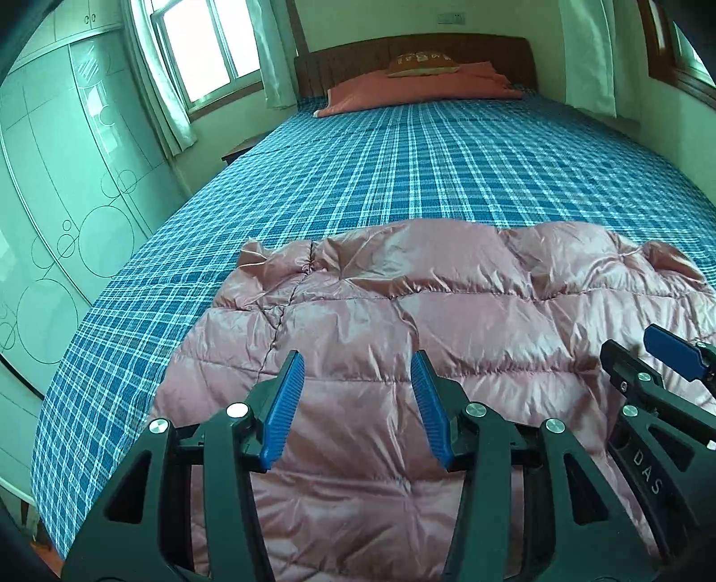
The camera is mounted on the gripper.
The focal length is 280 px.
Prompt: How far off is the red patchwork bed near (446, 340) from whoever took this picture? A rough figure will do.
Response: Not in frame.

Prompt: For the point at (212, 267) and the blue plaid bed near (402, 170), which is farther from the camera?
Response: The blue plaid bed near (402, 170).

